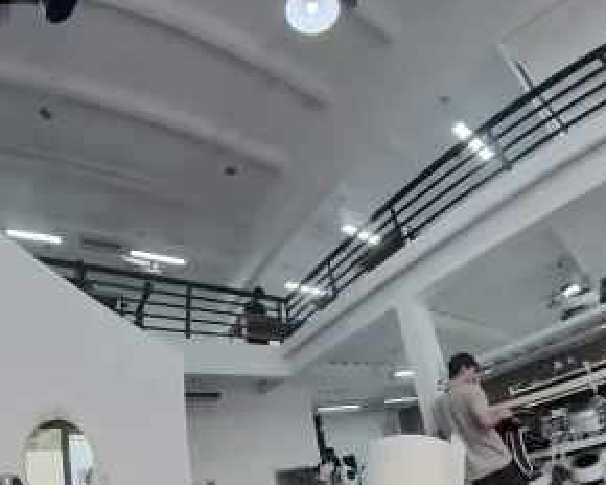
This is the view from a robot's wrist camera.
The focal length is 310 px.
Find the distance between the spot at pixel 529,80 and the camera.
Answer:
From the lens, the spot at pixel 529,80 is about 3.4 m away.
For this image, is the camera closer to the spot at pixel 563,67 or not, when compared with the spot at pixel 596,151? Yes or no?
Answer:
No.
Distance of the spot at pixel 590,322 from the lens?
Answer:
From the lens, the spot at pixel 590,322 is about 1.6 m away.
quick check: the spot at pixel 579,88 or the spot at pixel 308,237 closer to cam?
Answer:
Of the two, the spot at pixel 579,88 and the spot at pixel 308,237, the one nearest the camera is the spot at pixel 579,88.
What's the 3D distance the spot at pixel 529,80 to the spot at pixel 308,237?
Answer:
The straight-line distance between the spot at pixel 529,80 and the spot at pixel 308,237 is 5.7 m.
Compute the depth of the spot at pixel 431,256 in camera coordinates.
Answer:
From where the picture was taken, the spot at pixel 431,256 is about 2.7 m away.
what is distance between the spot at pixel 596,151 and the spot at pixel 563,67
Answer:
The distance from the spot at pixel 596,151 to the spot at pixel 563,67 is 1.4 m.
